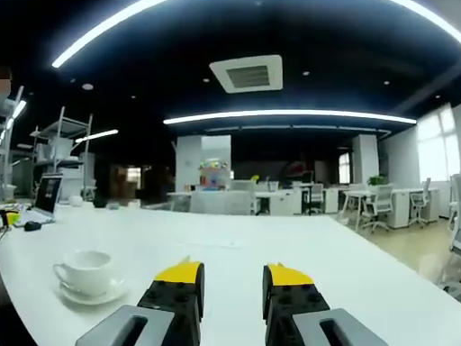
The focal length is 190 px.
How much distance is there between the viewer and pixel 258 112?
408.3 centimetres

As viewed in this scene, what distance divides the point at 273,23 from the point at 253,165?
392.4cm

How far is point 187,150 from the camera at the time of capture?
536.9cm

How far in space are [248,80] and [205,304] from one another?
2.85 metres

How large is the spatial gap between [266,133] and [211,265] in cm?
519.1

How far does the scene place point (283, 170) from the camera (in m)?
5.19

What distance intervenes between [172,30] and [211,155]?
315.5cm

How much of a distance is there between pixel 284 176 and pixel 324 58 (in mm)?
3551

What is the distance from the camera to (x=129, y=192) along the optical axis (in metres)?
4.91

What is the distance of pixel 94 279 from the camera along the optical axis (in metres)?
0.21

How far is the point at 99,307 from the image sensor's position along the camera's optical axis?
0.20 meters

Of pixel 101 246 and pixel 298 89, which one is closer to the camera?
pixel 101 246

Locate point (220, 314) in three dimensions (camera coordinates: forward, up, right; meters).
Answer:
(0.246, -0.228, -0.016)

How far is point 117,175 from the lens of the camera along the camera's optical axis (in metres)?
4.92

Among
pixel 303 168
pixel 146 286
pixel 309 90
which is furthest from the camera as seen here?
pixel 303 168

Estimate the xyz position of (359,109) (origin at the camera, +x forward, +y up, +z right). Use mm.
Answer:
(3407, 1448, 2909)

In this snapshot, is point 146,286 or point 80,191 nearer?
point 146,286

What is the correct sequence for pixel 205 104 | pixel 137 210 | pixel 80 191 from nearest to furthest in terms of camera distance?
pixel 137 210
pixel 80 191
pixel 205 104

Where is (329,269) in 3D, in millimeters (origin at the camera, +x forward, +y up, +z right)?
(378, -235, 241)

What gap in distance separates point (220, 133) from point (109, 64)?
364.5cm

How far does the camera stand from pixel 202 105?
3814 millimetres

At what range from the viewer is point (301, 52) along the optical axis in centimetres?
201.9

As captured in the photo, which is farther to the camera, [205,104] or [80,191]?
[205,104]
